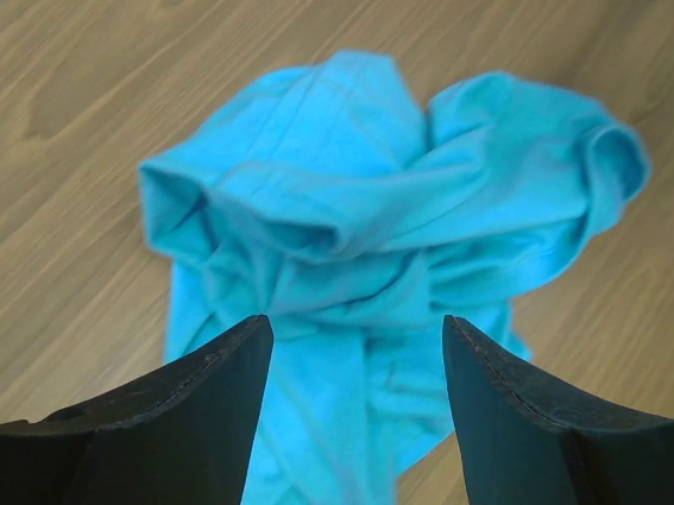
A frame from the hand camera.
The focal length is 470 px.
Query: The blue cloth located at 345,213, left or right of the fingertips, and how much in m? Answer in a sentence.
Result: I'd say 0.005 meters to the left.
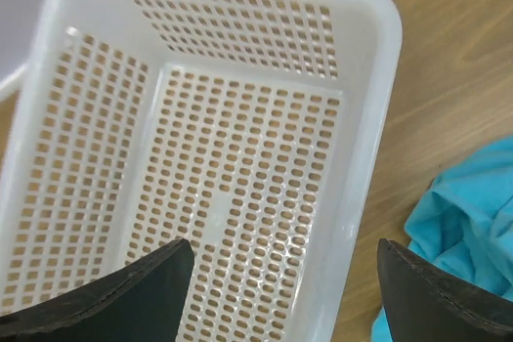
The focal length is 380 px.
Query: The blue cloth located at 512,219, left or right of the fingertips, and how much in m? Answer in a sentence.
Result: I'd say 0.134 meters to the right.
